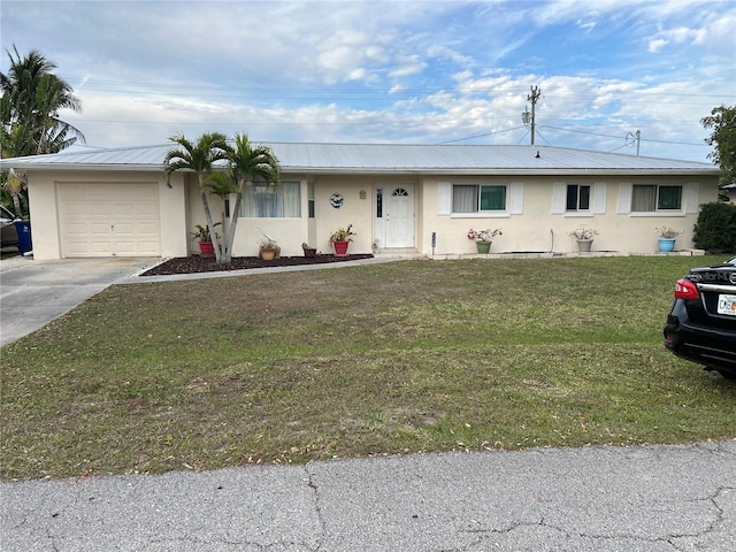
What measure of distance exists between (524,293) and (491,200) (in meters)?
7.27

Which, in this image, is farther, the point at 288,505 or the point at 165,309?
the point at 165,309

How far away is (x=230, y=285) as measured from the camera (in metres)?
10.7

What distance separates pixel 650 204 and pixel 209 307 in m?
14.9

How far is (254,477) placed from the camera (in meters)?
3.12

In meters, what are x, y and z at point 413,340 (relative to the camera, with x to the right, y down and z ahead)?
(0.57, 0.82, 6.53)

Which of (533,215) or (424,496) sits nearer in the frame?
(424,496)

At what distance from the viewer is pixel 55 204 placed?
1487 centimetres

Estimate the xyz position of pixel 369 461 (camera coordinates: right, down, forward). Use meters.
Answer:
(0.01, 1.19, 3.31)

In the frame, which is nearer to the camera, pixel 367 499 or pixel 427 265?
pixel 367 499

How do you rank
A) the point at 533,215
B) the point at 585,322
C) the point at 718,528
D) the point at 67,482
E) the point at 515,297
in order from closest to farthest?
the point at 718,528
the point at 67,482
the point at 585,322
the point at 515,297
the point at 533,215

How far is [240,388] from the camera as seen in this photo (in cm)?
470

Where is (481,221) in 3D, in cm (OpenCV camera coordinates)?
(357, -172, 1628)

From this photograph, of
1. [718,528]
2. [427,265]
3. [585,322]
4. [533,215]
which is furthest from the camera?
[533,215]

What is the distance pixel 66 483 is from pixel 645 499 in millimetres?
3343

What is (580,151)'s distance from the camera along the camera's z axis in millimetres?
20438

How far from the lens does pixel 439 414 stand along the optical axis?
405 centimetres

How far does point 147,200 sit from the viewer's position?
15352 mm

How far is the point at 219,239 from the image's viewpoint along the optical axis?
15469 mm

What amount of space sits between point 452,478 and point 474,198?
46.1ft

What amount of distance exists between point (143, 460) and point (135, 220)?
13.5 m

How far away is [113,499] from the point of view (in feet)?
9.51

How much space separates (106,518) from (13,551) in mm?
409
